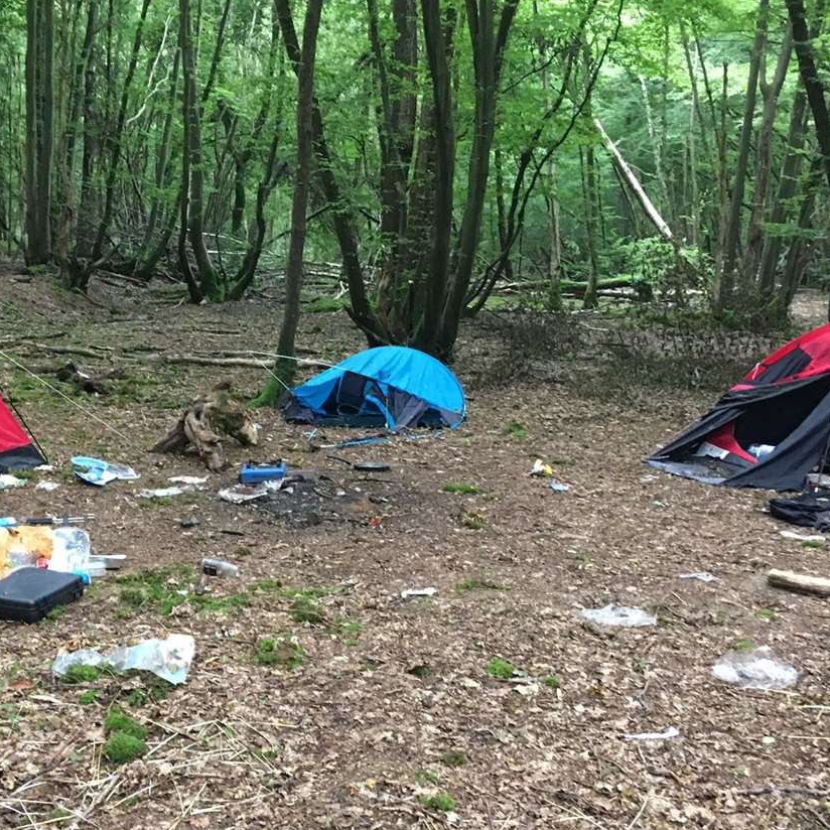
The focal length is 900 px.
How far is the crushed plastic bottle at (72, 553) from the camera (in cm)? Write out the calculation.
Endpoints: (69, 526), (69, 573)
Actual size ~ 25.0 cm
Apparent size = 573 - 526 = 47 px
Depth = focal length * actual size / apparent size = 900 * 25.0 / 47 = 478.7 cm
